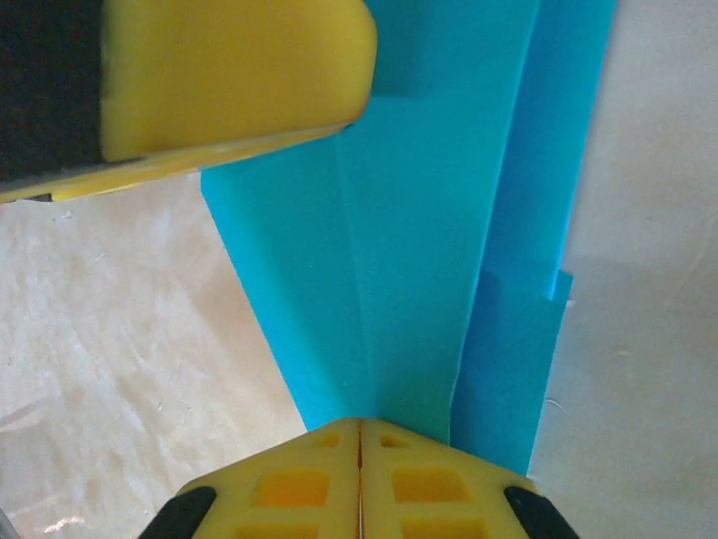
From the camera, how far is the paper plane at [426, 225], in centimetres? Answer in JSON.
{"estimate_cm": 8.7}
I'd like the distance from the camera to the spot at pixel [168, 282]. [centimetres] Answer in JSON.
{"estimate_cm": 14.2}
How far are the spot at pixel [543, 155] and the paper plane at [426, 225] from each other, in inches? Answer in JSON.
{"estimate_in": 1.0}
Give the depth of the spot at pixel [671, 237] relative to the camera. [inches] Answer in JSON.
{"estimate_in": 2.5}
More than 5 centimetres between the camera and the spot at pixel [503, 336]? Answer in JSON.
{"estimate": true}
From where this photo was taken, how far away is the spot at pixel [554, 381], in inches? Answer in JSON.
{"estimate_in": 3.0}
